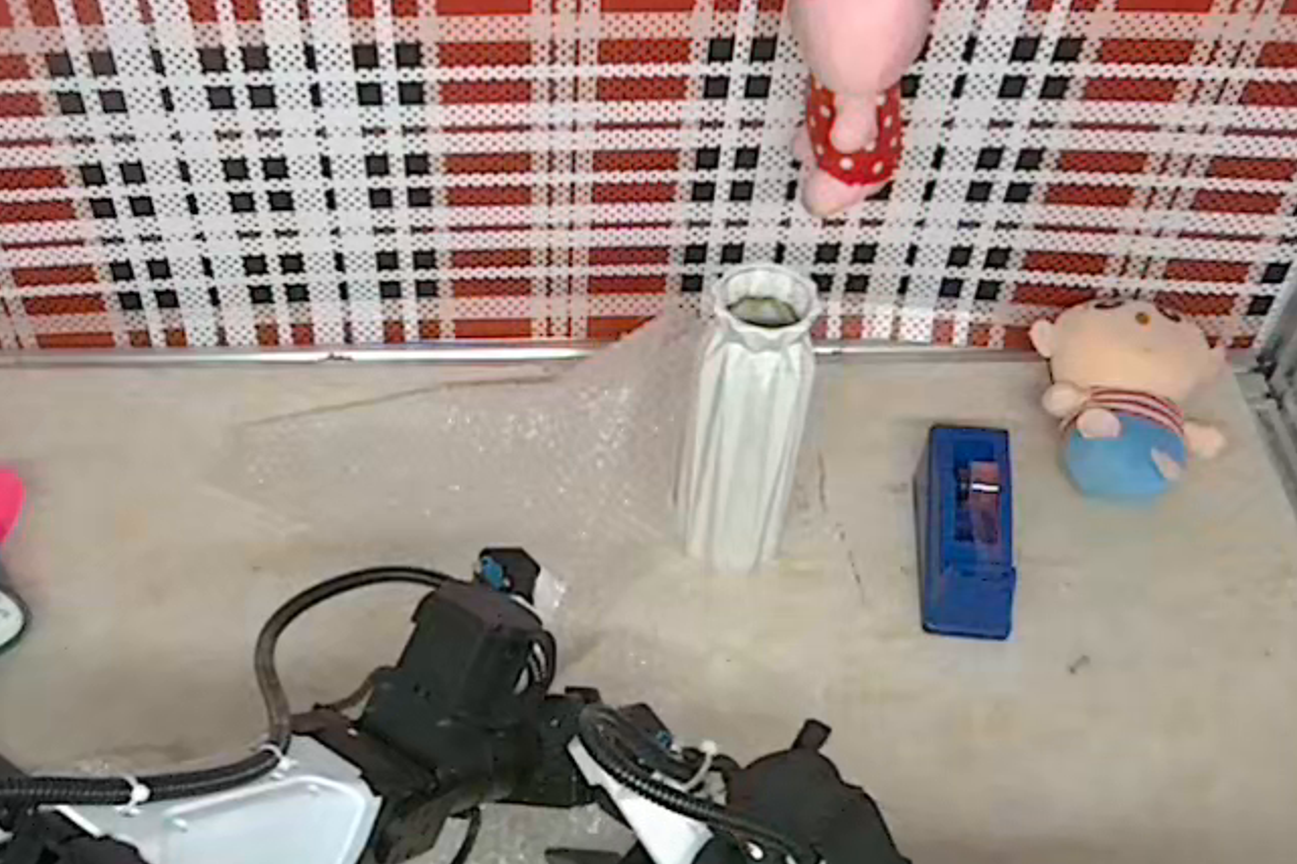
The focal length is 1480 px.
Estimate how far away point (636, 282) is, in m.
1.258
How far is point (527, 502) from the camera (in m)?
1.105
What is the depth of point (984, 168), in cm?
116.1
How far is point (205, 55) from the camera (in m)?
1.067
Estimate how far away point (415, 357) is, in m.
1.314
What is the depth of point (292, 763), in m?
0.657
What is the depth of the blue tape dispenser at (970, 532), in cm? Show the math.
Endpoints: (970, 429), (970, 636)
Real size ~ 15.4 cm
Size in the image = 636 - 429 = 207 px
Depth = focal length * real size / size in the image = 1480 * 15.4 / 207 = 110.1 cm
